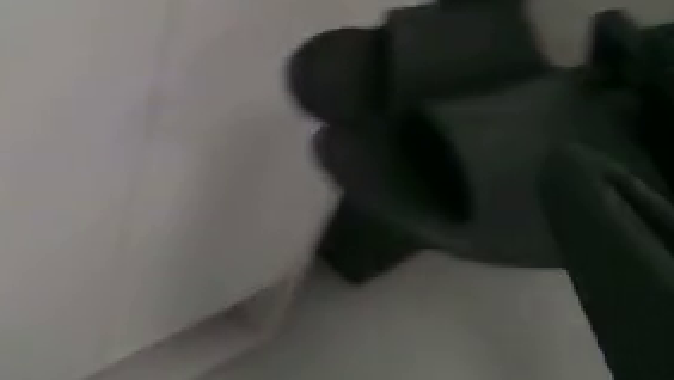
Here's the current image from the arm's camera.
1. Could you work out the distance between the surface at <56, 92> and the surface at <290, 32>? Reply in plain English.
16.1 cm
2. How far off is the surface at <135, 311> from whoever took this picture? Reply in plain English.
Maybe 62.0 cm.
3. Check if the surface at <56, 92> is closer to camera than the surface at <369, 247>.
yes
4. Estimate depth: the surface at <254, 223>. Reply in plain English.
Maybe 65.1 cm.
